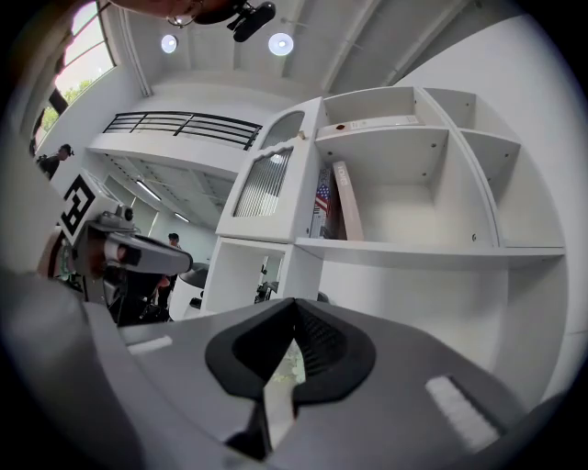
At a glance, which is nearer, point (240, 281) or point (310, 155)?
point (310, 155)

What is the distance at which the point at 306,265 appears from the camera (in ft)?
1.114

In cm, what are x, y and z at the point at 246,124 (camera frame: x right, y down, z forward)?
(-94.6, -209.7, 221.0)

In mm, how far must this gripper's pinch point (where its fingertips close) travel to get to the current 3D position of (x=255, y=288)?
511

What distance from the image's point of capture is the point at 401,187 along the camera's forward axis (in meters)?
0.434

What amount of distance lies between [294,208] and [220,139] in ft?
9.363

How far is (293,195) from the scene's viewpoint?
1.030 feet

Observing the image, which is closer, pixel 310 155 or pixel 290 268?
pixel 290 268

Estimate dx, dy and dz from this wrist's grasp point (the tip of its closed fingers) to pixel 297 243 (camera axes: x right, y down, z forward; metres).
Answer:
(0.011, -0.029, 0.179)

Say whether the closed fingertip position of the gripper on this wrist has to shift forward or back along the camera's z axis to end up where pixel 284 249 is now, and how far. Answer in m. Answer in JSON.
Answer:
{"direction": "forward", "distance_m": 0.189}

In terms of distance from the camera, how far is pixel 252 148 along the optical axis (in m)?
0.522

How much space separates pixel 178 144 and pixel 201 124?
32.13 inches

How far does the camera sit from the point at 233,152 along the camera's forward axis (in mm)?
1867

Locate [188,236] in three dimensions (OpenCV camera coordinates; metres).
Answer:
(-4.892, 0.190, 5.450)

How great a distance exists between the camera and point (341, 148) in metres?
0.377

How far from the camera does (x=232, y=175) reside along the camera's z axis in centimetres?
195.7

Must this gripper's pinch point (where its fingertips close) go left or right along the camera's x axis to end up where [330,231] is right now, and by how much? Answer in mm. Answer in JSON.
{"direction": "right", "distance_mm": 107}

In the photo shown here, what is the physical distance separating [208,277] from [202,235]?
658.1 cm

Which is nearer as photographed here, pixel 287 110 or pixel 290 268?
pixel 290 268

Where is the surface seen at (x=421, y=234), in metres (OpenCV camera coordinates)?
(0.414, 0.008, 0.364)

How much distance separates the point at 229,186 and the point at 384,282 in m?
2.823

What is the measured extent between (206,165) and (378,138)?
7.479 feet

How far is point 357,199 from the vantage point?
51.0 cm

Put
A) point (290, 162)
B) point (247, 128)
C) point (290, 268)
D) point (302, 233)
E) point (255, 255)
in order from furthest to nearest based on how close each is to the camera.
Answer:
point (247, 128) > point (255, 255) > point (290, 162) > point (302, 233) > point (290, 268)

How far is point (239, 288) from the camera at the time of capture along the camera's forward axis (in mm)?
480

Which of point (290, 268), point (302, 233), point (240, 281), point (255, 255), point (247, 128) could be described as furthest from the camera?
point (247, 128)

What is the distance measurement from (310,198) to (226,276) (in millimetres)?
374
